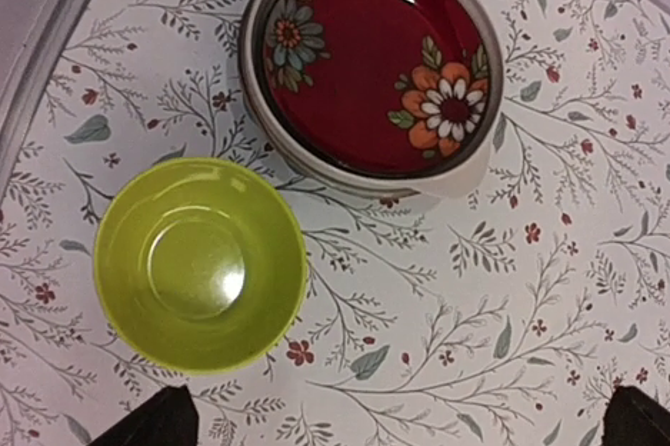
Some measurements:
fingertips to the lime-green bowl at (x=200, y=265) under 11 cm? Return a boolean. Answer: false
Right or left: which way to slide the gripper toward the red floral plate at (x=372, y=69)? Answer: left
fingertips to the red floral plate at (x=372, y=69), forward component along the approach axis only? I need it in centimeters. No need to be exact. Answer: about 25 cm
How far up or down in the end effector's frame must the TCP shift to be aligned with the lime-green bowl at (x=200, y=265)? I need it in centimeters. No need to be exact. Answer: 7 cm down
